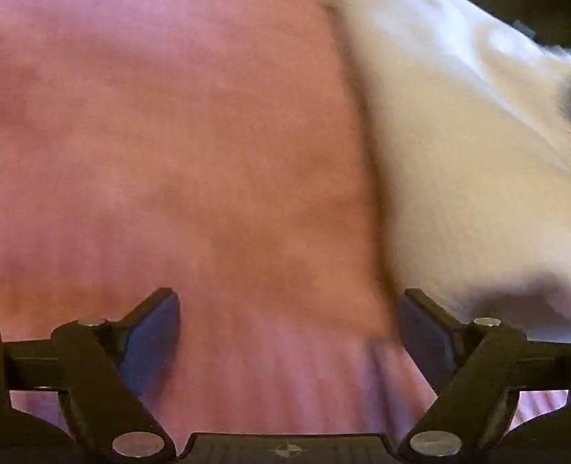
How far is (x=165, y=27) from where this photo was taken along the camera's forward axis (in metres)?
0.284

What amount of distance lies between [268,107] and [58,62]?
11.8 cm

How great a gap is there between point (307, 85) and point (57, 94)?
0.137 m

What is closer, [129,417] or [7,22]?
[129,417]

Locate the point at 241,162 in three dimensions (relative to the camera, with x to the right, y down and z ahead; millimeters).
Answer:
(-20, -32, 230)

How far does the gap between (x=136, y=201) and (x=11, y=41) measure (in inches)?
5.59

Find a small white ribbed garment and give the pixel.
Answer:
(480,149)

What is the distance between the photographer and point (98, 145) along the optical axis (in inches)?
8.42

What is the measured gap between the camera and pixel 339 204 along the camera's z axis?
228 mm

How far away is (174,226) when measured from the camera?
0.198 m

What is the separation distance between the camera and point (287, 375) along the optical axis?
0.173 m

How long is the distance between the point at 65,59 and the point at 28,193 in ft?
0.316

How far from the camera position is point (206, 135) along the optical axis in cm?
23.5

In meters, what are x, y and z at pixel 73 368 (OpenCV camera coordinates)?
(-0.038, 0.025, 0.083)

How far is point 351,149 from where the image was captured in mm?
254

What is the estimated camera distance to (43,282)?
16.9cm

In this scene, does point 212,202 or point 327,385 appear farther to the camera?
point 212,202

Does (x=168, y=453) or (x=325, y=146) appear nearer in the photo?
(x=168, y=453)

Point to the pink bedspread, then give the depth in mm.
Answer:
(48, 135), 211 mm
